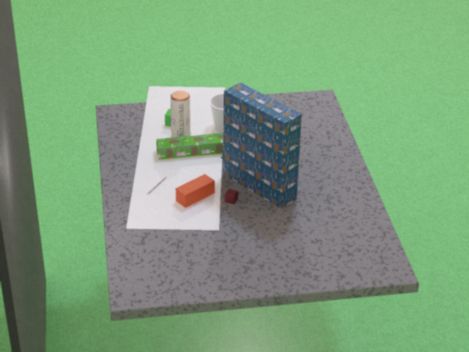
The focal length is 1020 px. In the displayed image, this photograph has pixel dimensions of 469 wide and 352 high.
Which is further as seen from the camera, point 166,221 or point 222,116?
point 222,116

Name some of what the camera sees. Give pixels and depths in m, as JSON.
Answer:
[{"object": "block", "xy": [195, 191], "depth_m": 2.535}, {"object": "can", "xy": [180, 114], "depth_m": 2.729}]

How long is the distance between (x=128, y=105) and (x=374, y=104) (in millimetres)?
1543

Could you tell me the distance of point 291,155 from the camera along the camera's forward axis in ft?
8.110

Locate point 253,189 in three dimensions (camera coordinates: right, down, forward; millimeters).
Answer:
(48, 34, 2592)

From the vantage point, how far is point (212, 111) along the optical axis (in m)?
2.789

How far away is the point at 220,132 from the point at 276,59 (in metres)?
1.744

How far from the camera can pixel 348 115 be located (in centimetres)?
412.5

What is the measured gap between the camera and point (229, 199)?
254.9cm

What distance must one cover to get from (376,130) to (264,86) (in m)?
0.547

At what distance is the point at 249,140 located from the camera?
8.267 feet

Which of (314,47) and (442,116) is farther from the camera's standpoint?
(314,47)

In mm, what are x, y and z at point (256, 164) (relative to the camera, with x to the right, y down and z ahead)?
(54, -28, 2540)

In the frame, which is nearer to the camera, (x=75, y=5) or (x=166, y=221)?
(x=166, y=221)

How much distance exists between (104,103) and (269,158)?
1814mm

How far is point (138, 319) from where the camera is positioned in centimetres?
314.4

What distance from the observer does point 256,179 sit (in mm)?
2565

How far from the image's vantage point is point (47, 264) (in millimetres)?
3351
